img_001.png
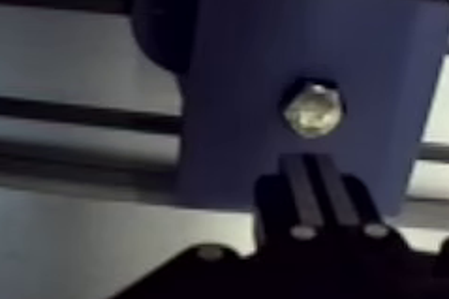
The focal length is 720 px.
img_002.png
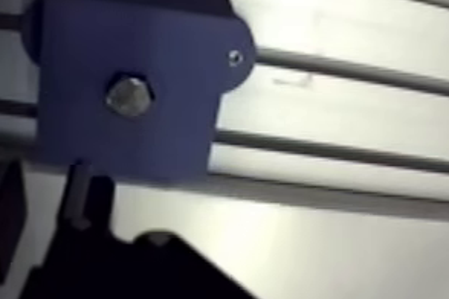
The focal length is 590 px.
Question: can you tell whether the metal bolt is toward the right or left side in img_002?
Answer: left

